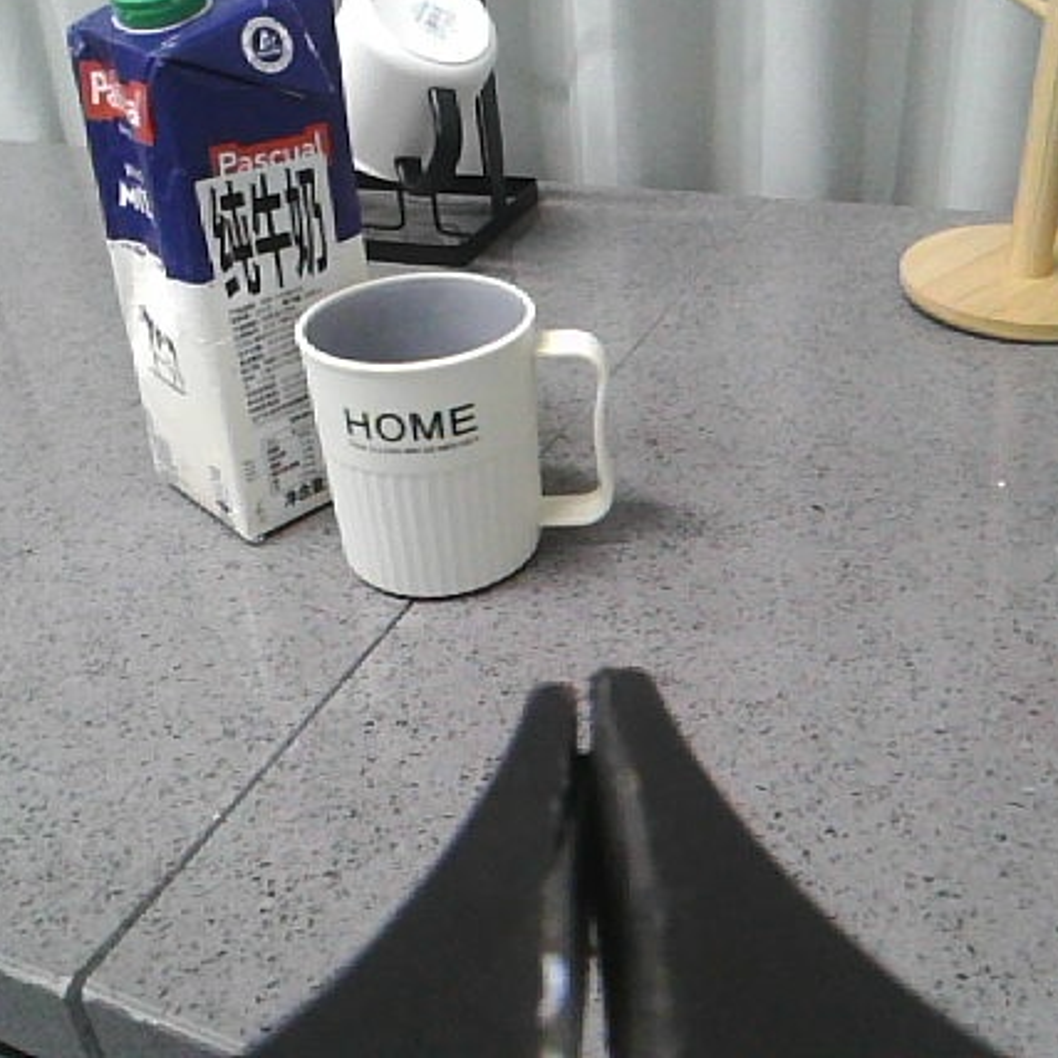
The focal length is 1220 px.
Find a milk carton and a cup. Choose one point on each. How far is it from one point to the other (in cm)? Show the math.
Milk carton: pixel (206, 65), depth ≈ 39.2 cm
Cup: pixel (424, 481), depth ≈ 41.3 cm
Difference across the image ≈ 15.0 cm
Depth difference = 41.3 − 39.2 = 2.1 cm
Straight-line distance = √(difference across the image² + depth difference²) = √(15.0² + 2.1²) = 15.1 cm
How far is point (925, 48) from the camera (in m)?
0.771
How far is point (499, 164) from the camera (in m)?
0.764
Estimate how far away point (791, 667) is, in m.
0.398
